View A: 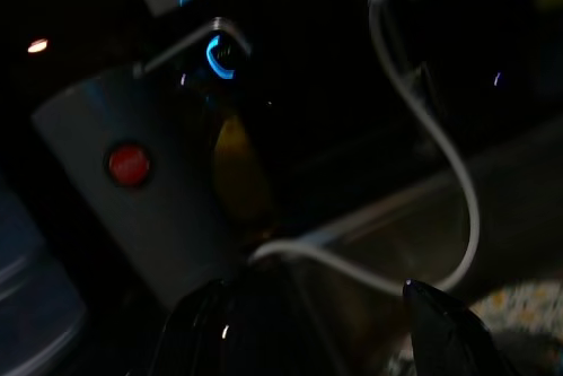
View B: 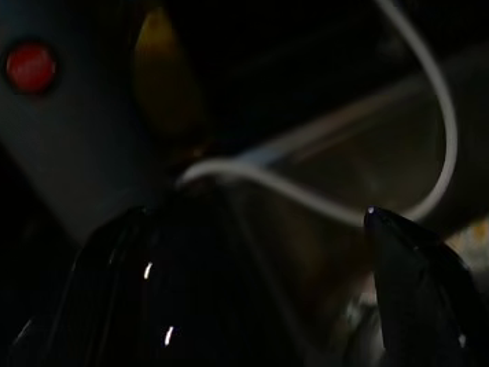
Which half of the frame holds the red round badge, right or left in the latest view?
Left
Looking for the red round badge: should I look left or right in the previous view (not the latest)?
Left
